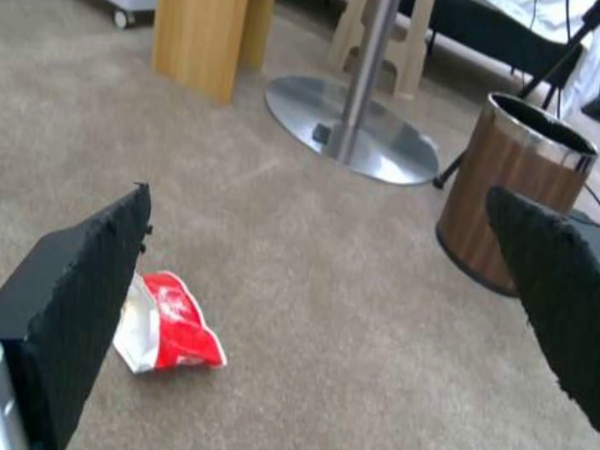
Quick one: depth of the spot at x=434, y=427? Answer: 56.0 centimeters.
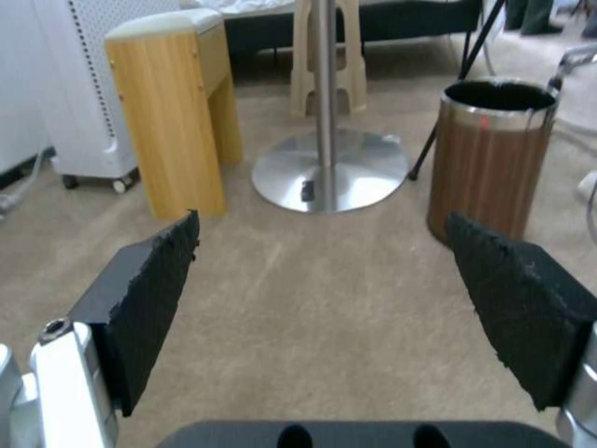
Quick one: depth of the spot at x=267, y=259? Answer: 75.5 centimeters.
